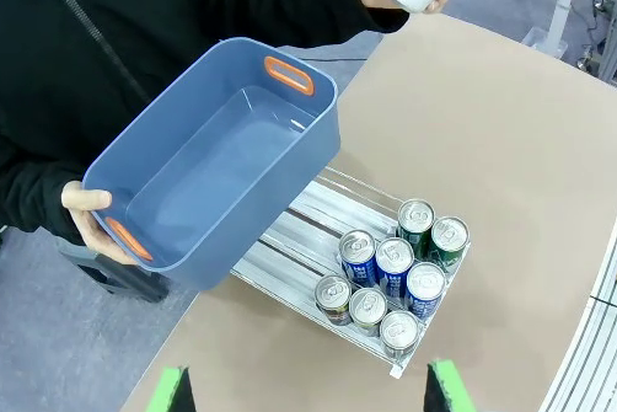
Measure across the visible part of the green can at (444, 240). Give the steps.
Physical size ≈ 5.1 cm
Edge pixels: (431, 234), (464, 251)
Size in pixels = √((464 − 431)² + (251 − 234)²) = 37 px
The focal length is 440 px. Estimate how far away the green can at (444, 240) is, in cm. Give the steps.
Depth = focal length × physical size ÷ size in pixels = 440 × 5.1 ÷ 37 = 60.6 cm
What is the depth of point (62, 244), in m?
1.447
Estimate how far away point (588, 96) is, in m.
0.778
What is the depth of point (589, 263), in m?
0.660
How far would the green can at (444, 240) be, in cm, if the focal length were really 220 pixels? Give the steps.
Depth = focal length × physical size ÷ size in pixels = 220 × 5.1 ÷ 37 = 30.3 cm
